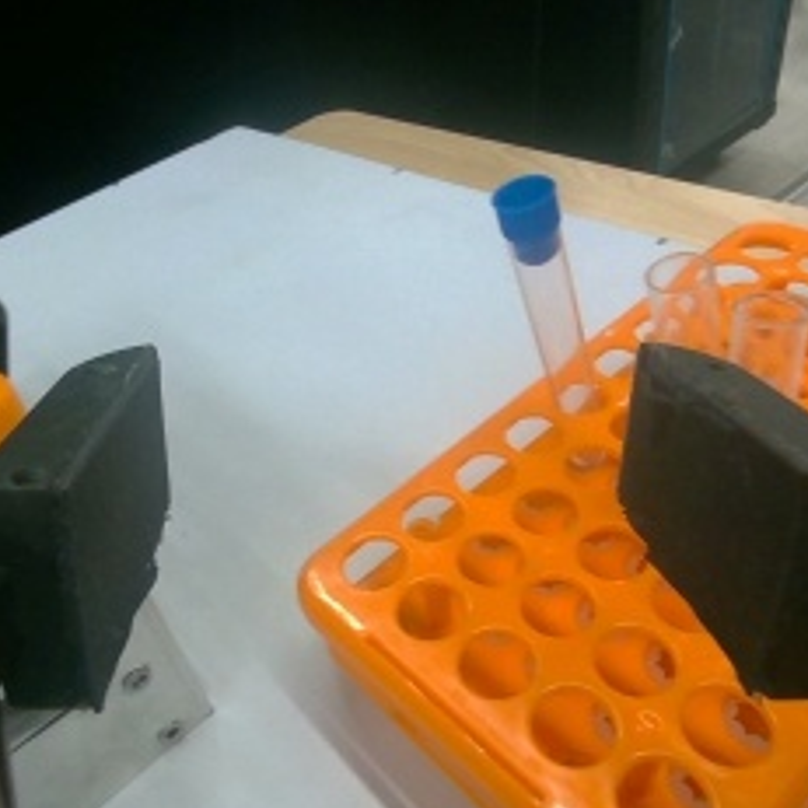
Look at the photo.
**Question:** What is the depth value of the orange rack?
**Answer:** 19.2 cm

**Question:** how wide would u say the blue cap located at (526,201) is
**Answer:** 1.5 cm

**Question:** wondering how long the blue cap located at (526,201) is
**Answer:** 2.2 cm

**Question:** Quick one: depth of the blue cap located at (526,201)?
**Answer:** 19.2 cm

